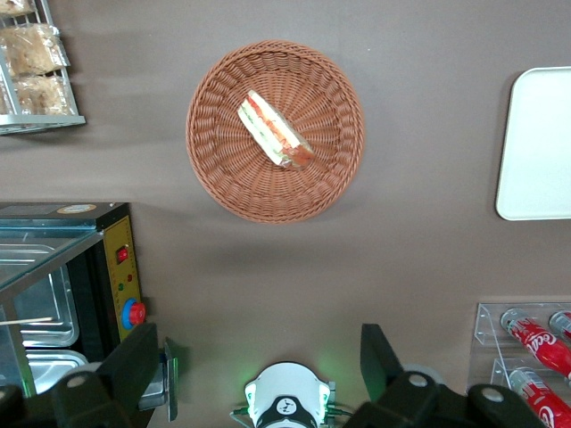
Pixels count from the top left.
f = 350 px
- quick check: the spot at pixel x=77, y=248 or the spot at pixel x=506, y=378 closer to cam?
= spot at pixel x=77, y=248
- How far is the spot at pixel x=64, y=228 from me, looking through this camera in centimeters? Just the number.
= 54.4
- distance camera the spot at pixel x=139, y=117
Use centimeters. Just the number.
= 61.3
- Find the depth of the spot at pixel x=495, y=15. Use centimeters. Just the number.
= 55.7
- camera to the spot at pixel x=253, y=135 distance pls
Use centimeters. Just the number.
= 54.1
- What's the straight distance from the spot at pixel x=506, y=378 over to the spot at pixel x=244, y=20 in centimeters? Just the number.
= 85.6
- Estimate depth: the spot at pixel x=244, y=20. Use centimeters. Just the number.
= 56.6
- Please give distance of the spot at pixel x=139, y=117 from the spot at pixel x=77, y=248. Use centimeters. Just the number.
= 25.4
